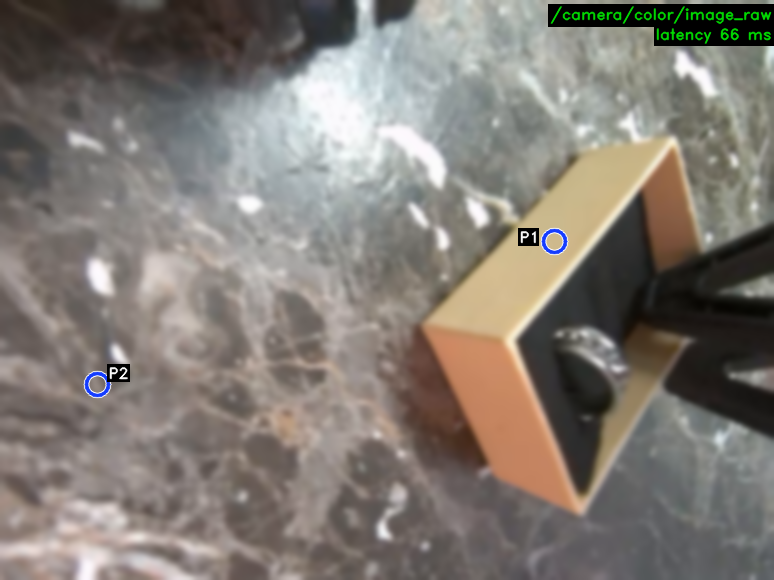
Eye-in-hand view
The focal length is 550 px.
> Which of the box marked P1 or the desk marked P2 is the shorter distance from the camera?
desk
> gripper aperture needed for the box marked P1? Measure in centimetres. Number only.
8.5
